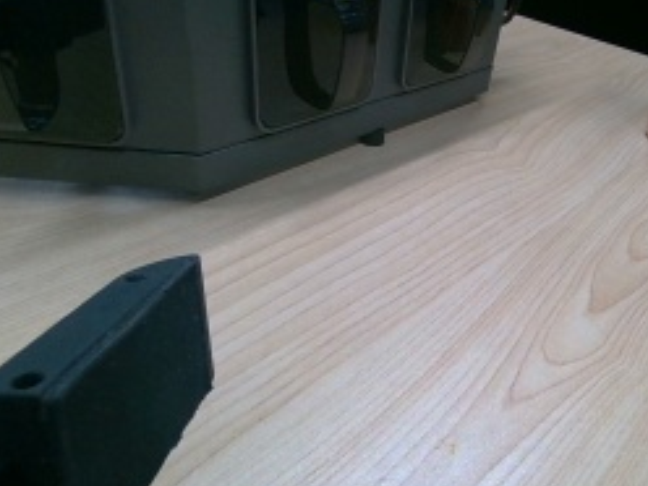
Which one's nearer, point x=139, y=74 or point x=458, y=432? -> Point x=458, y=432
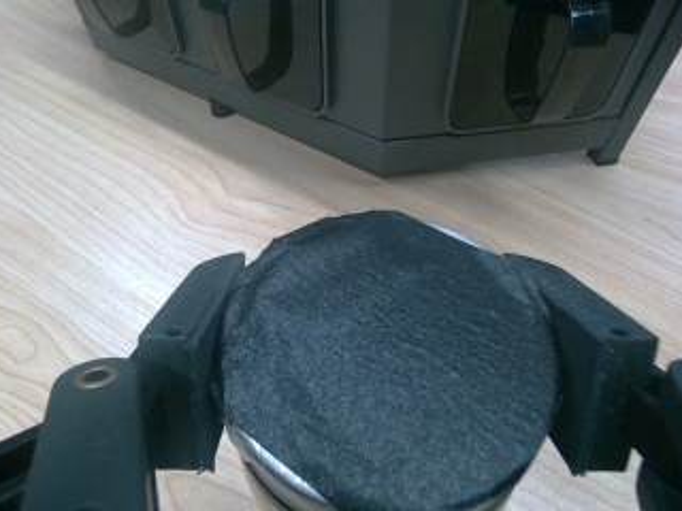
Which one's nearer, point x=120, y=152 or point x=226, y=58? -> Point x=226, y=58
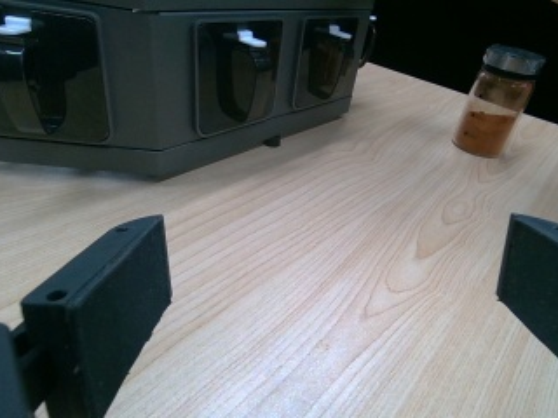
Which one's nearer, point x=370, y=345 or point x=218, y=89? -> Point x=370, y=345
